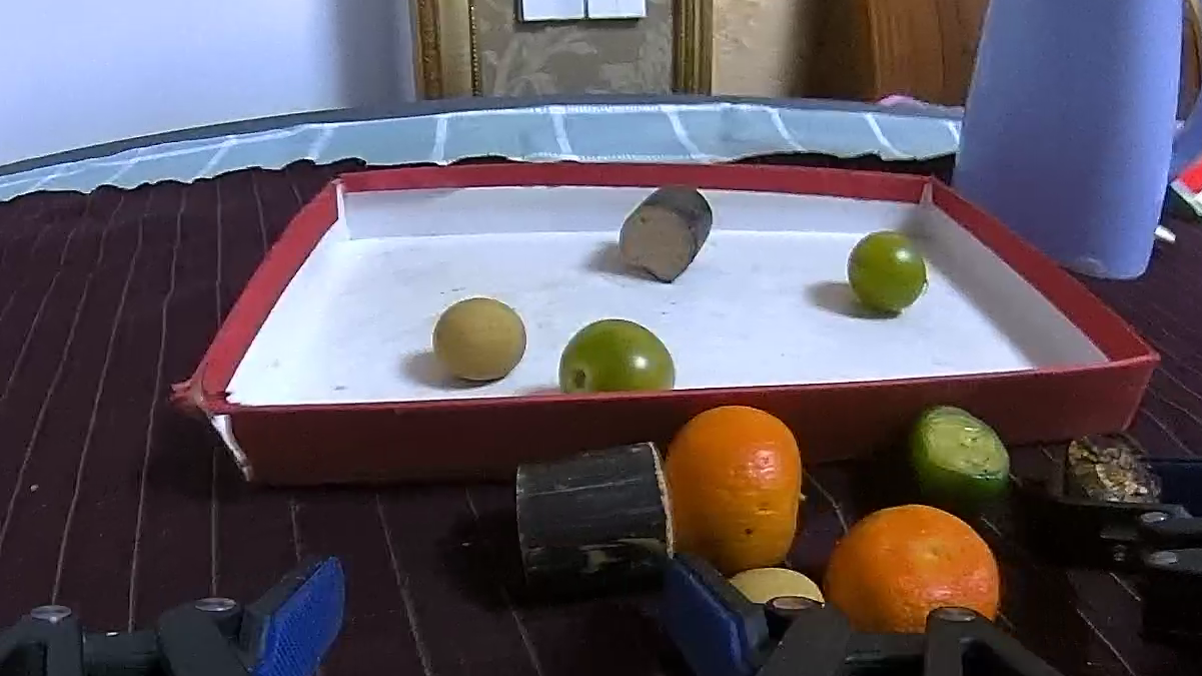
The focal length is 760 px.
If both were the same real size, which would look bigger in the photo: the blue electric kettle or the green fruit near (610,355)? the green fruit
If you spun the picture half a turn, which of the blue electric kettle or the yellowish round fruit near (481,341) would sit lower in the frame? the blue electric kettle
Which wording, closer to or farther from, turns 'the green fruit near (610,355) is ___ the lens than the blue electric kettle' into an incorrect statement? farther from
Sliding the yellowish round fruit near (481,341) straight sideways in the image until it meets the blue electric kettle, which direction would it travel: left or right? right
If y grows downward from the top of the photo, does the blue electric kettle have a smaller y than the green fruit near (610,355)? yes
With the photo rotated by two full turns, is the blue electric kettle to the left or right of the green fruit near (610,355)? right
